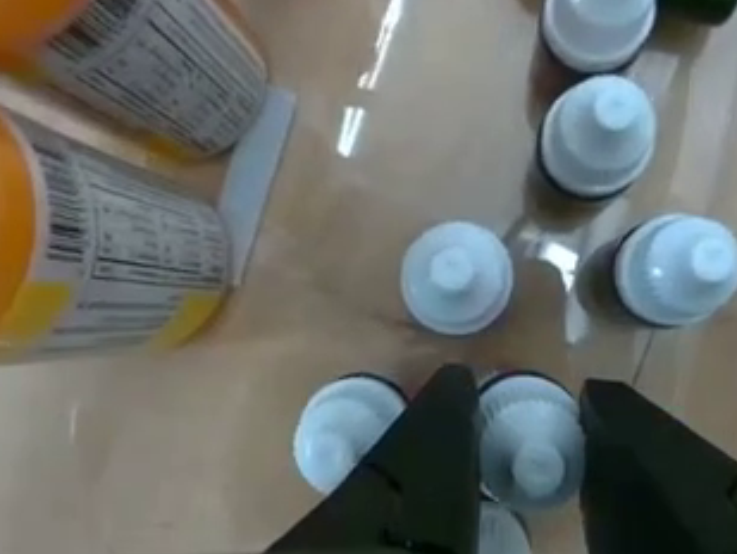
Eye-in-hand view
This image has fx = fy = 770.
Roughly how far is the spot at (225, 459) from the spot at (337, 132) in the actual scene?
6.9 cm
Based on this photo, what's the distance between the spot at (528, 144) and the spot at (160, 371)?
8.7 cm
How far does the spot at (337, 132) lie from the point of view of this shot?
15.8 cm
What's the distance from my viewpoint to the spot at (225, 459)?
15.9 cm
